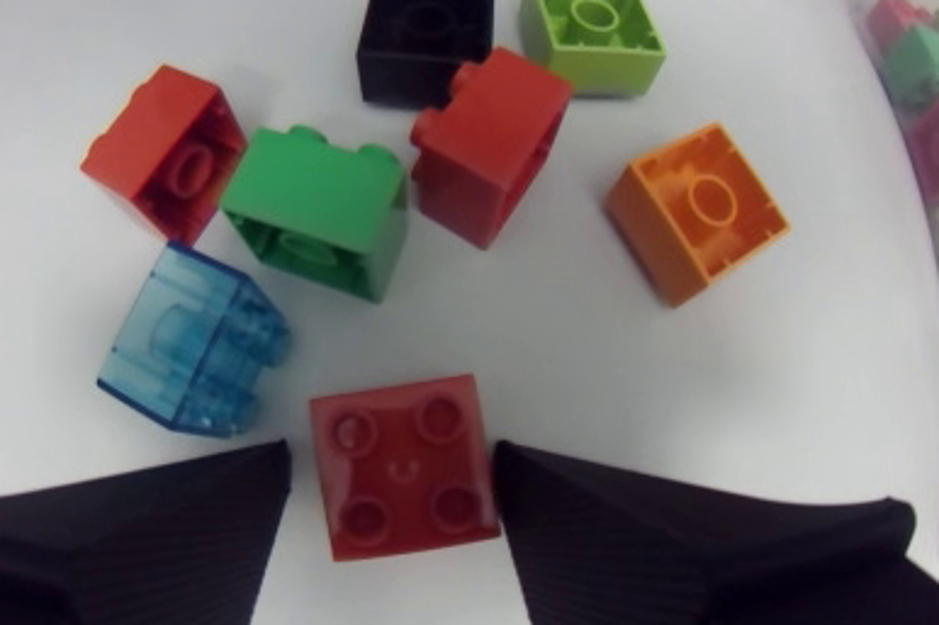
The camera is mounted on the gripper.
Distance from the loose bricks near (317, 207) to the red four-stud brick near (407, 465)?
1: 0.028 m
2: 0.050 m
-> 2: 0.050 m
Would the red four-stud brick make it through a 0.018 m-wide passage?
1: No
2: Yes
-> 1: No
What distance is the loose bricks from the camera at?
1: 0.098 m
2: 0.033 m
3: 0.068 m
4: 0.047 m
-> 1: 0.098 m
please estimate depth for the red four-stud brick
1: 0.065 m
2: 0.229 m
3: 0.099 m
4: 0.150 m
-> 3: 0.099 m
